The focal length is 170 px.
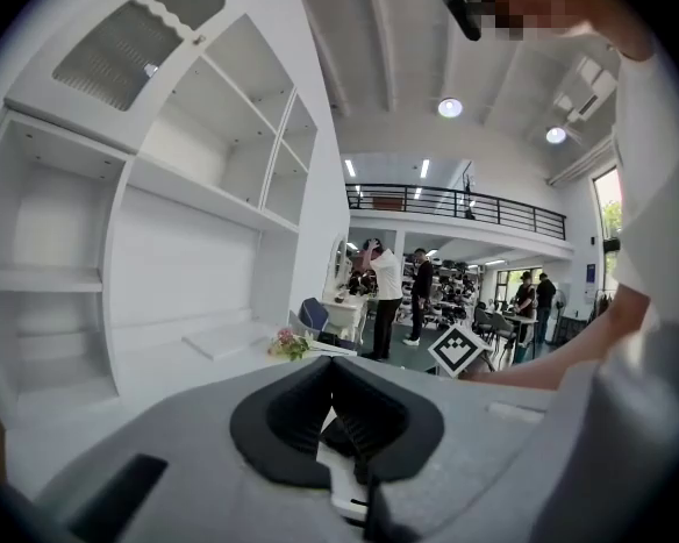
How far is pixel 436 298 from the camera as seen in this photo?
425.5 cm

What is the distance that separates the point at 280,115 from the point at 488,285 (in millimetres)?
5788

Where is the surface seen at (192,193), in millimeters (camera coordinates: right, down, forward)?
(-418, -225, 382)

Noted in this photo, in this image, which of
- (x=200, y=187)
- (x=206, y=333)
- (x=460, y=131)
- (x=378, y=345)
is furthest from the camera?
(x=460, y=131)

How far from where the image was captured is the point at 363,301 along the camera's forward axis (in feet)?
7.430

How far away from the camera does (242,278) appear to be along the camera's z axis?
2.739ft

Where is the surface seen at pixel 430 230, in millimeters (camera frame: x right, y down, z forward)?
(2336, -1036, 4166)

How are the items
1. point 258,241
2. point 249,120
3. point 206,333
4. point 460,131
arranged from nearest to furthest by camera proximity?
point 249,120 → point 206,333 → point 258,241 → point 460,131

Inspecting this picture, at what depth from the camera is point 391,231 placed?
4505 millimetres

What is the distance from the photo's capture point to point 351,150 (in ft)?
15.570

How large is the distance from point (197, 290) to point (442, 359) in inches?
32.28

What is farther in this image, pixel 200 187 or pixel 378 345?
pixel 378 345

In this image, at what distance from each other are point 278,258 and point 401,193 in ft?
14.974

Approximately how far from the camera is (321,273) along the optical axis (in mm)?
1945

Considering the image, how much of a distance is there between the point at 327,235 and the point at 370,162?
15.745 ft

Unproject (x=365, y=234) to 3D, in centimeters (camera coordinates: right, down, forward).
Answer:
(73.8, -104.7, 484.3)

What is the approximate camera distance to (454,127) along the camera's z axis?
3.905 m

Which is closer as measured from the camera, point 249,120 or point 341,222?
point 249,120

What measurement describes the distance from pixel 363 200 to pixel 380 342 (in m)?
3.841

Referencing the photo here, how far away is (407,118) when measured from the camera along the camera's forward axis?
409.5cm

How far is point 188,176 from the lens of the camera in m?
0.297

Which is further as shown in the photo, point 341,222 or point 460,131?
point 460,131

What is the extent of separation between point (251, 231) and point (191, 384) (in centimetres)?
73.8
